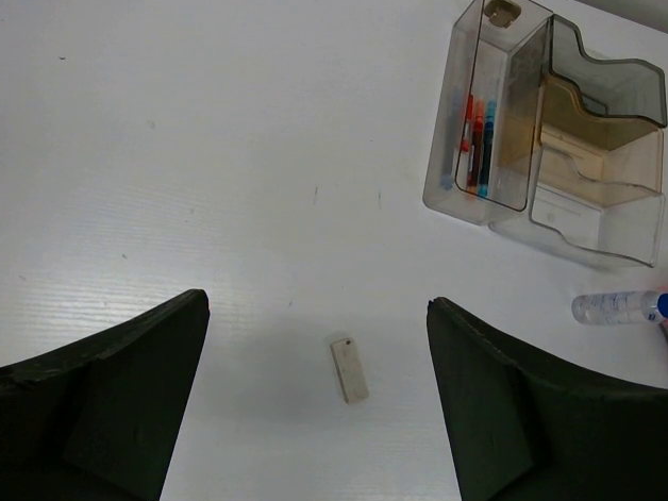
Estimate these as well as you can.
For the spot at pixel (x=83, y=419) versus the white bench near (x=204, y=156), closer to the camera is the spot at pixel (x=83, y=419).
The spot at pixel (x=634, y=84) appears at a camera distance of 0.49 m.
Measured from the camera, the small beige block near (x=351, y=369) is 0.36 m away.
From the lens, the spot at pixel (x=544, y=367) is about 0.08 m away.
Along the camera's viewing axis, the spot at pixel (x=533, y=99) is 0.42 m out.
The camera's distance to the spot at pixel (x=499, y=285) comes out to 0.43 m.
The estimated distance from the white bench near (x=204, y=156) to the spot at pixel (x=499, y=285) is 0.32 m.
In this photo, of the spot at pixel (x=621, y=285) and the spot at pixel (x=54, y=76), the one closer to the camera is the spot at pixel (x=54, y=76).
